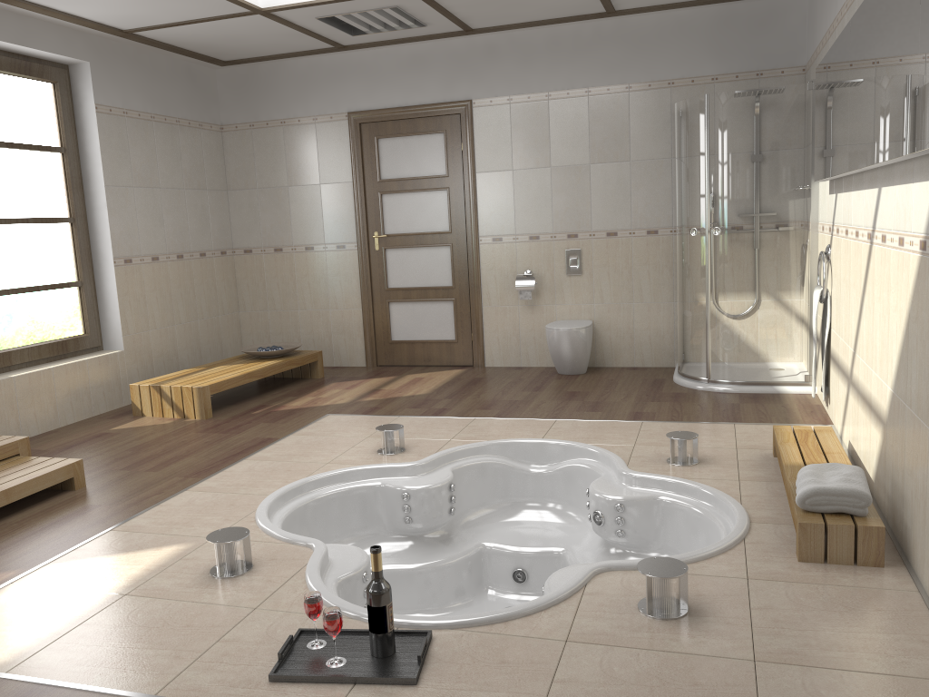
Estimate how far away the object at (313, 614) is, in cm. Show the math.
Edges: (312, 590), (316, 650)
Real span ≈ 17.0 cm
Span in pixels = sqrt((316 - 312)^2 + (650 - 590)^2) = 60 px
Focal length ≈ 800 px
Distance from the camera = focal length * real span / span in pixels = 800 * 17.0 / 60 = 226.7 cm
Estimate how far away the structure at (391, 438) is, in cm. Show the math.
Edges: (390, 423), (390, 454)
Real span ≈ 16.5 cm
Span in pixels = 454 - 423 = 31 px
Distance from the camera = focal length * real span / span in pixels = 800 * 16.5 / 31 = 425.8 cm
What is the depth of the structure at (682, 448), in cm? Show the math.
Edges: (683, 430), (683, 465)
Real span ≈ 16.6 cm
Span in pixels = 465 - 430 = 35 px
Distance from the camera = focal length * real span / span in pixels = 800 * 16.6 / 35 = 379.4 cm
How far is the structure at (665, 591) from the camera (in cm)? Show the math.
Edges: (662, 556), (662, 619)
Real span ≈ 19.0 cm
Span in pixels = 619 - 556 = 63 px
Distance from the camera = focal length * real span / span in pixels = 800 * 19.0 / 63 = 241.3 cm
